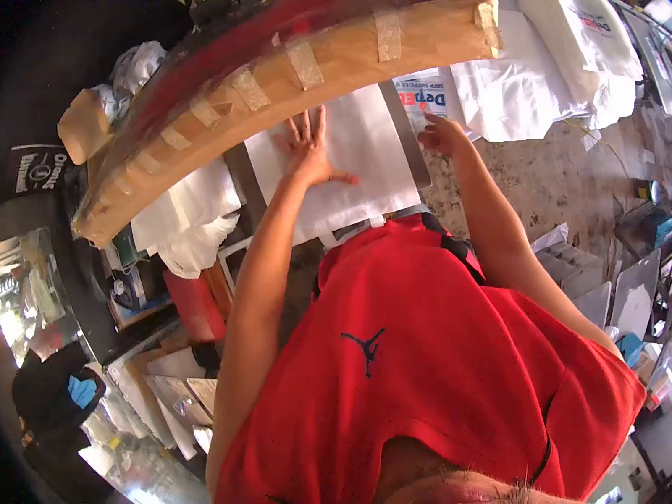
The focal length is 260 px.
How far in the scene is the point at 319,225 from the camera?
0.539 m

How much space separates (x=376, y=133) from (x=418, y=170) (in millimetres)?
108

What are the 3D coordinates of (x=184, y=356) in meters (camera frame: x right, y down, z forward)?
(-0.944, 0.640, 1.317)

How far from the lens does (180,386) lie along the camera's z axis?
93.2cm

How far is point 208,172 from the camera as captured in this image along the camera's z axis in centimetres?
59.3

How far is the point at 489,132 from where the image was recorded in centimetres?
50.8

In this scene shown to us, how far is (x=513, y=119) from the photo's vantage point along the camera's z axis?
484mm

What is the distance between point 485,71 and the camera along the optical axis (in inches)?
17.62

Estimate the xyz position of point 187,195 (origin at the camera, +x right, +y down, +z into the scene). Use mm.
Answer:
(-354, -130, 532)

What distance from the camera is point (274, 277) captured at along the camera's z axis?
1.206ft

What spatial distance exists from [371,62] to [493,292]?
23.0cm

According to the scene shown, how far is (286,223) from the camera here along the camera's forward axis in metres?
0.405

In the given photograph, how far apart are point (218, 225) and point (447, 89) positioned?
0.717 metres

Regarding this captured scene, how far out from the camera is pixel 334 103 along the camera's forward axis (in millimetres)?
456

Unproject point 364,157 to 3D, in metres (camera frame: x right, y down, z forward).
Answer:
(0.055, -0.185, 0.484)

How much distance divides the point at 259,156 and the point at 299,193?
0.537 feet
